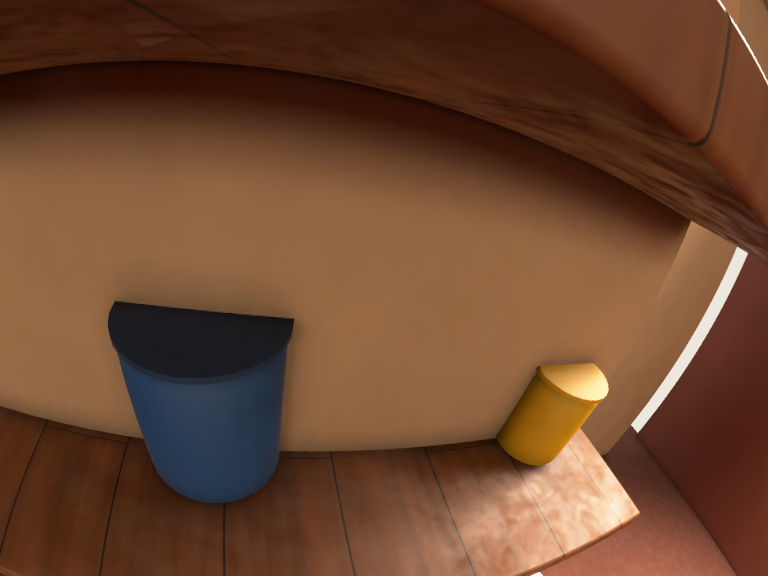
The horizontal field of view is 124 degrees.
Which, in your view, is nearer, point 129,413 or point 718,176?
point 718,176

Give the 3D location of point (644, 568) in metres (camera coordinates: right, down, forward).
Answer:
(1.180, 1.271, 0.936)

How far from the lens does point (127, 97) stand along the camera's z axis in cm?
16.7

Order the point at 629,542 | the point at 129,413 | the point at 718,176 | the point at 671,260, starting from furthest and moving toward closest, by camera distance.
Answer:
the point at 629,542 > the point at 671,260 > the point at 129,413 > the point at 718,176

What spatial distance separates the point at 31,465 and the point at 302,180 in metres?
0.42

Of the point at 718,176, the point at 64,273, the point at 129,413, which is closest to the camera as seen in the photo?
the point at 718,176

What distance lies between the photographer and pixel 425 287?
0.976 ft

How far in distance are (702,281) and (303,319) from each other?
1552 mm

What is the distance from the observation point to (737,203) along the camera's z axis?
0.08 meters

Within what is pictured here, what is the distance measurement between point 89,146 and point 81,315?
146 mm

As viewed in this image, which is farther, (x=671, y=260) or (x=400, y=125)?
(x=671, y=260)

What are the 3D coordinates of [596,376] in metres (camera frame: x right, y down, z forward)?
(0.280, 0.117, 0.401)

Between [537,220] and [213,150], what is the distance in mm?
264

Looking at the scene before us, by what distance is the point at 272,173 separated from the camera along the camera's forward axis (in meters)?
0.22

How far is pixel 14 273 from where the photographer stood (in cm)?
19.1

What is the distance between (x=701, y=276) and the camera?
1.01 metres

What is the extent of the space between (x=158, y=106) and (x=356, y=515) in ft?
1.30

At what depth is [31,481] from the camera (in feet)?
0.65

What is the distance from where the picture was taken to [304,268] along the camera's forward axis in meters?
0.26

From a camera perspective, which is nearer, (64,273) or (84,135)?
(84,135)

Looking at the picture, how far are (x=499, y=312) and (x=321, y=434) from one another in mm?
229

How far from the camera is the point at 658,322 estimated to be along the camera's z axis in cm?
105.5

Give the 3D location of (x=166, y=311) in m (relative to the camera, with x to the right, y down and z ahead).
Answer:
(-0.171, 0.018, 0.244)
